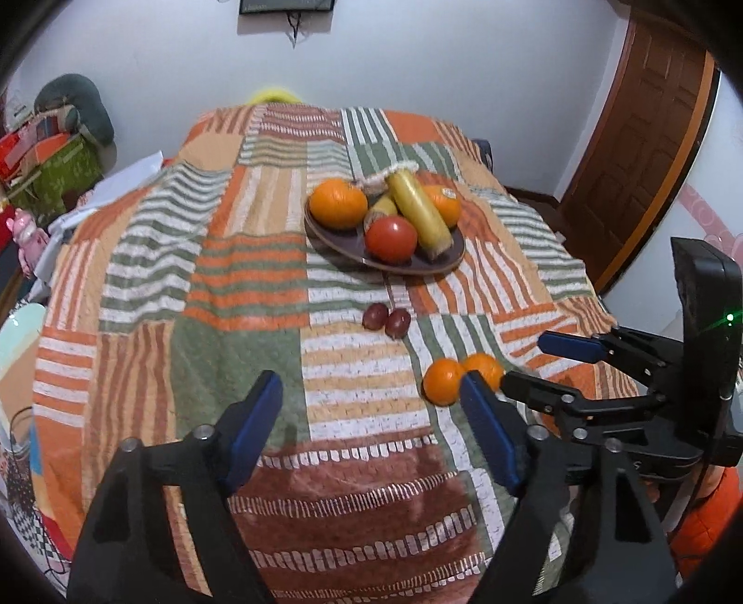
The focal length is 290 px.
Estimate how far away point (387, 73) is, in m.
1.047
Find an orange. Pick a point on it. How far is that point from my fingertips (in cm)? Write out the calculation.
Where the fingertips would meet: at (372, 373), depth ≈ 13.1 cm
Orange: at (339, 204), depth ≈ 28.0 cm
Forward = object depth − fingertip depth = 28.0 − 13.1 = 14.9 cm
Right of the fingertips ≈ -3.4 cm
Down from the fingertips ≈ -13.1 cm
Distance = √(forward² + right² + down²) = √(14.9² + (-3.4)² + (-13.1)²) = 20.1 cm
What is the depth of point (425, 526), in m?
0.130
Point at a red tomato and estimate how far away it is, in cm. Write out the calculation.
Pixel: (390, 239)
Edges: (371, 225), (413, 252)
Size in the image = √((413 − 371)² + (252 − 225)²) = 50 px
True size ≈ 4.8 cm
Depth = focal length × true size ÷ size in the image = 290 × 4.8 ÷ 50 = 27.8 cm
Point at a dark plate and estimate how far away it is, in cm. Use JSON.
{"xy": [347, 242], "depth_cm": 29.0}
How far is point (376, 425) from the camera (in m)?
0.180
